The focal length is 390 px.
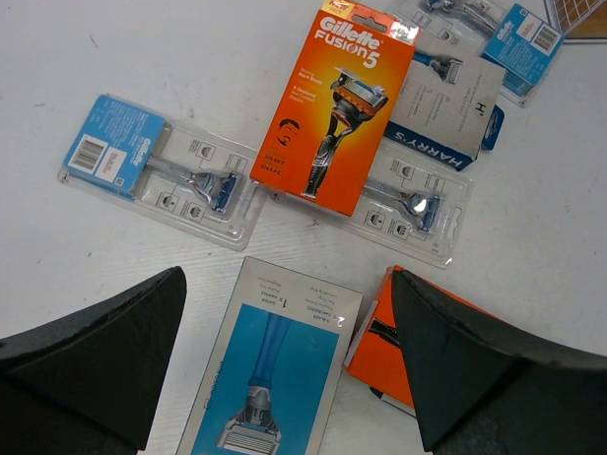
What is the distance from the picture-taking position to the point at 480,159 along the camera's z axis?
1.382ft

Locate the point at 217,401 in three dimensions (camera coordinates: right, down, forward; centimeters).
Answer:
(-7.1, 14.4, 31.8)

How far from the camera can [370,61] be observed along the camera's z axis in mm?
363

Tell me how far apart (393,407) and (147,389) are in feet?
1.012

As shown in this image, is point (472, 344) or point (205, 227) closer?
point (472, 344)

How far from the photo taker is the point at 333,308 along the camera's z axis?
1.120 ft

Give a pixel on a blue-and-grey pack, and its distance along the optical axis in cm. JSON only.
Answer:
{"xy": [270, 374], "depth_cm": 32.6}

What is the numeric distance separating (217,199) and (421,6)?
0.327 meters

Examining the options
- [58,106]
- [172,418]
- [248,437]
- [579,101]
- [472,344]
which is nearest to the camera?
[472,344]

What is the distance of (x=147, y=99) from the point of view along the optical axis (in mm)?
398

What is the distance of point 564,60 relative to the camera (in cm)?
45.7

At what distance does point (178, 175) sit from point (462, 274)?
11.72 inches

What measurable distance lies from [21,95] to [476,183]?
479 mm

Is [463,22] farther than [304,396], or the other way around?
[463,22]

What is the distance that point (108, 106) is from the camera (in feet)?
1.212

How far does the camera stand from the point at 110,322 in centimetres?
9.1

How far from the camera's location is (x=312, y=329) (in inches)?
13.26

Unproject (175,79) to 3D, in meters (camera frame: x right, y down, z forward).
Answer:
(-0.134, -0.156, 0.406)
